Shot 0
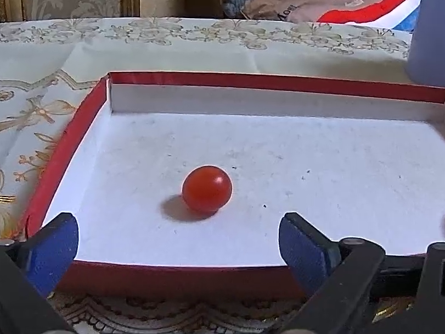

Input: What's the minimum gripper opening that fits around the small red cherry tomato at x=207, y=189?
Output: Around 2.9 centimeters.
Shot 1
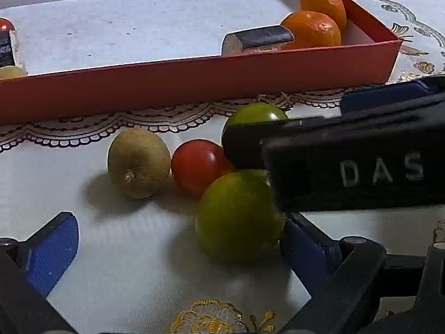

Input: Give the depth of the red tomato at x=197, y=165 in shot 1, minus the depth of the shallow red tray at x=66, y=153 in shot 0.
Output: -6.2 centimeters.
